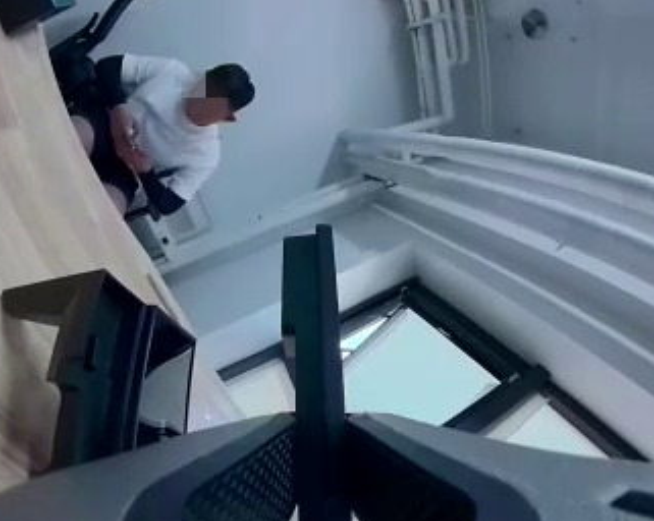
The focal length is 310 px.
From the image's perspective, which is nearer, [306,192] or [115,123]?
[115,123]

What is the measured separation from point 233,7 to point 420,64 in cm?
148.7

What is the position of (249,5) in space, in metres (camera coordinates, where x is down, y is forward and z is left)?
(-1.838, 1.812, 0.552)

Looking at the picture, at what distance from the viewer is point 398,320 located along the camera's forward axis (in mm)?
1800

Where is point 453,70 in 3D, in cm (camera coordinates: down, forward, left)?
(-154.8, 217.2, -102.0)

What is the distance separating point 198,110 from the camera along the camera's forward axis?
1.016 metres

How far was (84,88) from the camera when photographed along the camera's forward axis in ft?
3.006

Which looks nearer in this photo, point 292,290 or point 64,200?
point 292,290

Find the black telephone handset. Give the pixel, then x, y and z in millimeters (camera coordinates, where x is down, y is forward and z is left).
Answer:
(310, 332), at (27, 113, 6)

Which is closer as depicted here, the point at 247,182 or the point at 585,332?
the point at 585,332

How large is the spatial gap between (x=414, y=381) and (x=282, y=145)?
6.328 feet

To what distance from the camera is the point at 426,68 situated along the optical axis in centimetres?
217.3

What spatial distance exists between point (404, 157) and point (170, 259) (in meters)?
1.794

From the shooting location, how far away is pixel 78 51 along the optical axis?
1.114 m

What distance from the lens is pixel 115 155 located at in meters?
0.982

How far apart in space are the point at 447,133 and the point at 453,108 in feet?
0.684

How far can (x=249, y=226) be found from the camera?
202.0 centimetres

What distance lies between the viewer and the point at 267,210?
7.297 feet
